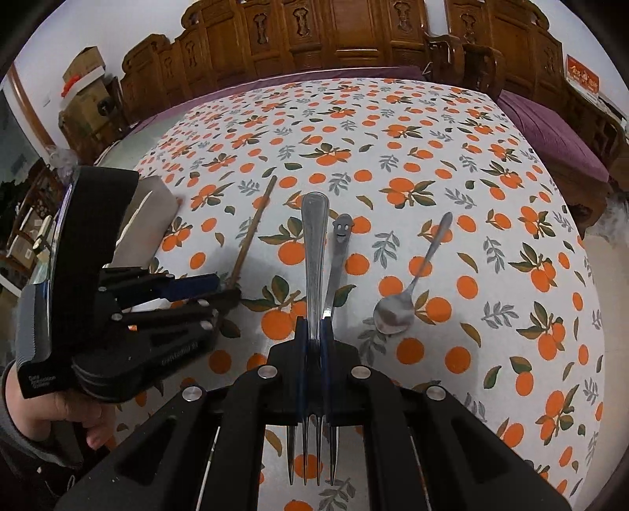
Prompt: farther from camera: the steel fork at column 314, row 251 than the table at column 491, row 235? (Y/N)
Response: N.

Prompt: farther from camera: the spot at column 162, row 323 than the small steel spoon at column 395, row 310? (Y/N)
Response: N.

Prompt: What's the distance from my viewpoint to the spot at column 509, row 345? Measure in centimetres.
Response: Roughly 13.8 cm.

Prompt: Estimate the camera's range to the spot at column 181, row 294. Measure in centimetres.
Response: Roughly 17.6 cm.

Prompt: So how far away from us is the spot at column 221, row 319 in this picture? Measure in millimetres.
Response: Roughly 197 mm.

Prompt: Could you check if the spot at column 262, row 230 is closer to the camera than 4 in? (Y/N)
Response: N.

